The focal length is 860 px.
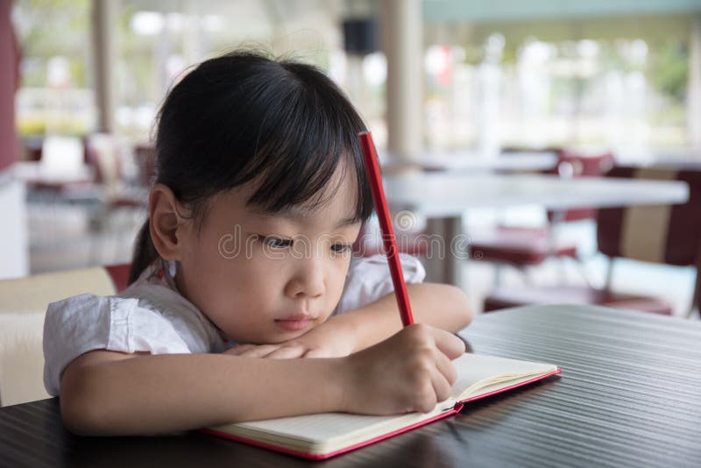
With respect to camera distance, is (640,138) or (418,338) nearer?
(418,338)

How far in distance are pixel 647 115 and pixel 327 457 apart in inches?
375

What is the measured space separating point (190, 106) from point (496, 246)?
8.63ft

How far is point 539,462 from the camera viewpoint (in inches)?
22.0

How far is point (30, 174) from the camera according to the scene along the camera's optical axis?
7.37 metres

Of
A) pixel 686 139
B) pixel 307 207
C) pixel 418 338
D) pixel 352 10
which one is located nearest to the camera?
pixel 418 338

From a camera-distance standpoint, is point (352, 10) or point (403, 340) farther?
point (352, 10)

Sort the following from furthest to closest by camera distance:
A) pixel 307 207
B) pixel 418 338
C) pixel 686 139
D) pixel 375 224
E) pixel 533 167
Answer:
pixel 686 139 → pixel 533 167 → pixel 375 224 → pixel 307 207 → pixel 418 338

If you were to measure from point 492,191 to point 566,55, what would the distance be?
25.4 ft

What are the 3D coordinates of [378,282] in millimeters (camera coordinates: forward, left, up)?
(1104, -36, -62)

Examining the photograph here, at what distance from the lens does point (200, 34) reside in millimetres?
10188

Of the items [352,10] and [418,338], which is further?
[352,10]

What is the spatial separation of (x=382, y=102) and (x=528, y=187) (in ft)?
25.3

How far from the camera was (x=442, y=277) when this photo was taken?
9.50 ft

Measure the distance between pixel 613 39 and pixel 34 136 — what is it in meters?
7.25

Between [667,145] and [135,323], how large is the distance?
9.32 m

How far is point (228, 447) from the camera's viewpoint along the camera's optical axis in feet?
1.99

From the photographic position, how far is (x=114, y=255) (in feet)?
21.6

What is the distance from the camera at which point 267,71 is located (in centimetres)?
87

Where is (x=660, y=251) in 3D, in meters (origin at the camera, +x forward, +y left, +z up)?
(2.72, -0.98, -0.06)

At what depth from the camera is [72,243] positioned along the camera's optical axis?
729 cm

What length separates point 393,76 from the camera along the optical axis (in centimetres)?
505

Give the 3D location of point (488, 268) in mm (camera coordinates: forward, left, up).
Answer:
(5902, -942, -236)
